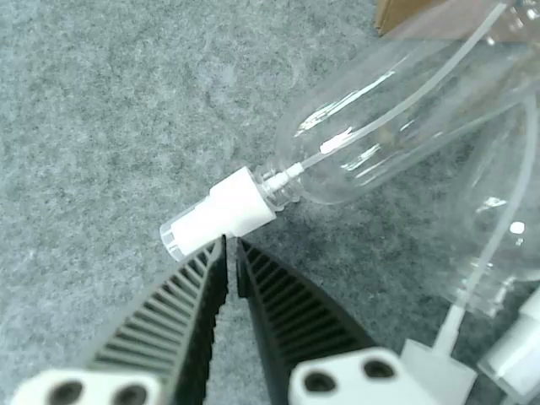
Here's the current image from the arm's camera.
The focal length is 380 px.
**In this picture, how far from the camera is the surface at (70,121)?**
16.4 centimetres

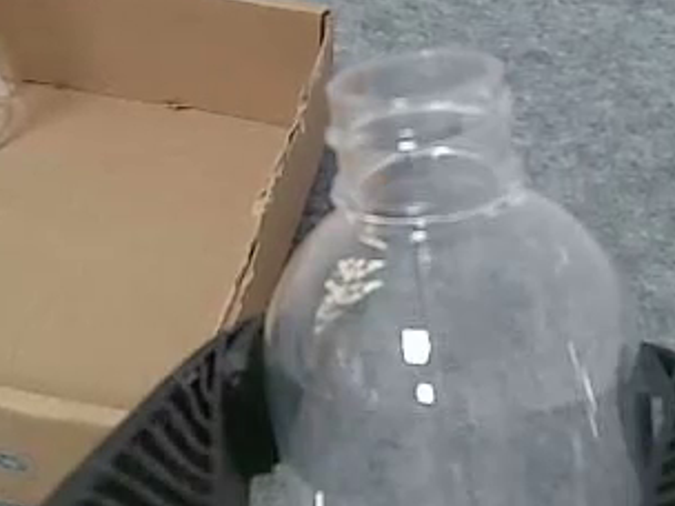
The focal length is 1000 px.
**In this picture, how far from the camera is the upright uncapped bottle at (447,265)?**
11.3 centimetres

